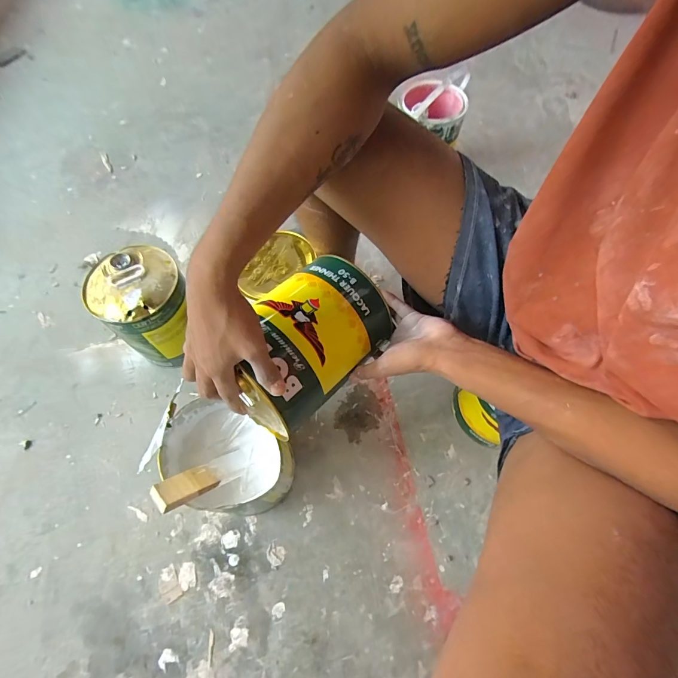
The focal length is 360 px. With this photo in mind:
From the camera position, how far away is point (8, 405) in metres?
0.759

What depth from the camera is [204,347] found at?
35.8 cm

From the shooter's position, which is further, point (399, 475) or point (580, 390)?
point (399, 475)

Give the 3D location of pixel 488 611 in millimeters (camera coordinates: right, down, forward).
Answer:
(99, 181, 239)

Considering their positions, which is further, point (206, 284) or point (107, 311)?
point (107, 311)

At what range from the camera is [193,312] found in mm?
350

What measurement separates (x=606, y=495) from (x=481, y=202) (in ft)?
1.006

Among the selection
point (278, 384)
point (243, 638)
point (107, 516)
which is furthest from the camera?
point (107, 516)

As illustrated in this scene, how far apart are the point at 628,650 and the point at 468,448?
0.501 m

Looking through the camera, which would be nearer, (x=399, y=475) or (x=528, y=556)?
(x=528, y=556)

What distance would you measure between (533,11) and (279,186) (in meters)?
0.217

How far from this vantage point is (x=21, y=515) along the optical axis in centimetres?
66.3

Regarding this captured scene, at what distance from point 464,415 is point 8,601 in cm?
84.9

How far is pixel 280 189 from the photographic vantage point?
13.01 inches

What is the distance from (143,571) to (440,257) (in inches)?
27.75

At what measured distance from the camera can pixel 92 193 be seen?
106.6 centimetres

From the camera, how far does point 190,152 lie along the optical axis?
1.091m

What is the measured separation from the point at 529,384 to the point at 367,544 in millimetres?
439

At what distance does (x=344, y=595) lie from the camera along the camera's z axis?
0.601 metres

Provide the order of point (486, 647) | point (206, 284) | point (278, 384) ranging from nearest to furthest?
1. point (486, 647)
2. point (206, 284)
3. point (278, 384)

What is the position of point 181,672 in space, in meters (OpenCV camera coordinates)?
(-0.246, 0.521, 0.563)

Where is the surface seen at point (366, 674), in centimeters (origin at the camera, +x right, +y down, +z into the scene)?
(4.2, 52.0, 56.0)

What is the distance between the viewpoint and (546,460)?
0.350 meters
